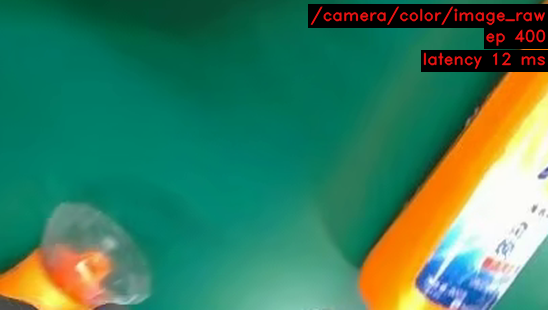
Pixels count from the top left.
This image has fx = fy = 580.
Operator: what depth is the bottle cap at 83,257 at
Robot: 0.292 meters.
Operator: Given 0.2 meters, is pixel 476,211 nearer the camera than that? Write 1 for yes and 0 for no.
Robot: 0
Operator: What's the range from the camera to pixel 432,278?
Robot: 0.395 meters.
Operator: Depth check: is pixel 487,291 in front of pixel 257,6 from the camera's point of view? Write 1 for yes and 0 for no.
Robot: 0
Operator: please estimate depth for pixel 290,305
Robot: 0.438 meters.
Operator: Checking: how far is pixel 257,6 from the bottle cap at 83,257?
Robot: 0.161 meters.
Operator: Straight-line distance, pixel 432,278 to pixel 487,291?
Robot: 0.038 meters.
